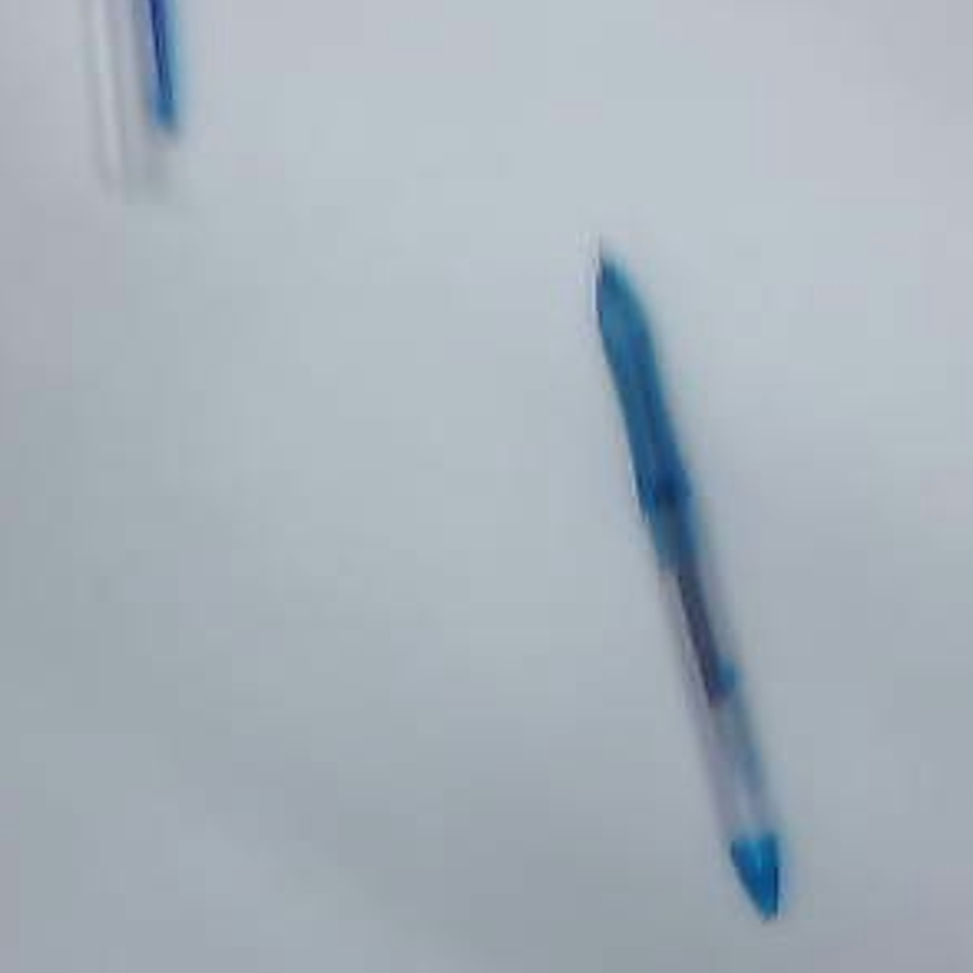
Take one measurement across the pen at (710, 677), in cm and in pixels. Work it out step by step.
Actual span ≈ 14.3 cm
Endpoints: (604, 252), (770, 914)
Span in the image = √((770 − 604)² + (914 − 252)²) = 682 px
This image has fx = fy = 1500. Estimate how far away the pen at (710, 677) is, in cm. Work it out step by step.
Distance from the camera = focal length × actual span / span in the image = 1500 × 14.3 / 682 = 31.5 cm
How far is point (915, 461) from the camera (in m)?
0.305
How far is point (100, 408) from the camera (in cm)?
33.1
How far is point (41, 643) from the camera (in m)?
0.338
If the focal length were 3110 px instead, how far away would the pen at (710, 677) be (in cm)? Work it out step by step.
Distance from the camera = focal length × actual span / span in the image = 3110 × 14.3 / 682 = 65.2 cm
